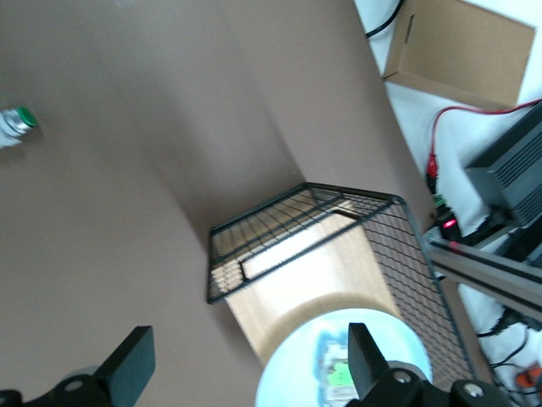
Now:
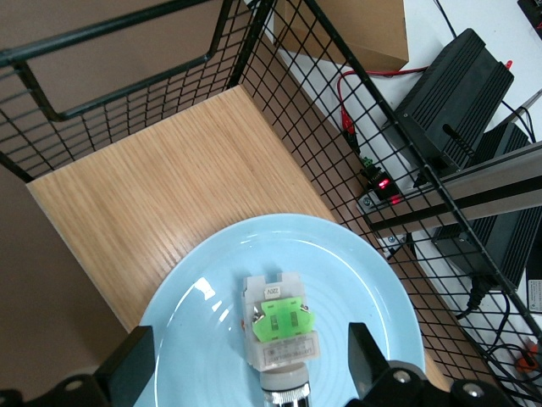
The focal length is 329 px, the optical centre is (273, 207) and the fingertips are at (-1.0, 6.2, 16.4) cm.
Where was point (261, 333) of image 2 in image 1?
[332, 381]
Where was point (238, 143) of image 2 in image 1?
[339, 247]
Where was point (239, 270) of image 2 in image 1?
[325, 330]
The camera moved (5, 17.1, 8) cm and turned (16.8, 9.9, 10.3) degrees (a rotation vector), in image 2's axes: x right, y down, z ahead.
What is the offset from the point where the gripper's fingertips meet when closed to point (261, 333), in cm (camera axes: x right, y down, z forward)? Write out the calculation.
Same point in image 1: (332, 381)
Lens distortion: small
Corrected for the turn = (332, 381) rotated by (-16.8, -9.9, -10.3) degrees = (327, 512)
Disparity in y = 512 − 333 = 179 px
Pixels from centre = 512 − 207 = 305 px
Depth = (focal length × move down − pixels from centre × move ahead) / disparity = (329 × 17.1 − 305 × 8) / 179 = (5625.9 − 2440) / 179 = 3185.9 / 179 = 17.8 cm
Right of the camera = (x − centre x) × depth / focal length = (261 − 273) × 17.8 / 329 = -0.6 cm
Down from the camera = (y − centre y) × depth / focal length = (333 − 207) × 17.8 / 329 = 6.8 cm
From the fingertips = (right, down, depth) − fingertips = (-0.6, 6.8, 17.8) − (-1.0, 6.2, 16.4) = (0.4, 0.6, 1.4) cm
Would the fingertips close on that exact spot? maybe
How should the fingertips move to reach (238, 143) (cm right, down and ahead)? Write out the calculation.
Same point in image 1: (339, 247)
Lens distortion: small
Corrected for the turn = (339, 247) rotated by (-16.8, -9.9, -10.3) degrees = (299, 341)
Disparity in y = 341 − 143 = 198 px
Pixels from centre = 341 − 207 = 134 px
Depth = (focal length × move down − pixels from centre × move ahead) / disparity = (329 × 17.1 − 134 × 8) / 198 = (5625.9 − 1072) / 198 = 4553.9 / 198 = 23.0 cm
Right of the camera = (x − centre x) × depth / focal length = (238 − 273) × 23.0 / 329 = -2.4 cm
Down from the camera = (y − centre y) × depth / focal length = (143 − 207) × 23.0 / 329 = -4.5 cm
From the fingertips = (right, down, depth) − fingertips = (-2.4, -4.5, 23.0) − (-1.0, 6.2, 16.4) = (-1.4, -10.7, 6.6) cm
Would the fingertips close on that exact spot? no
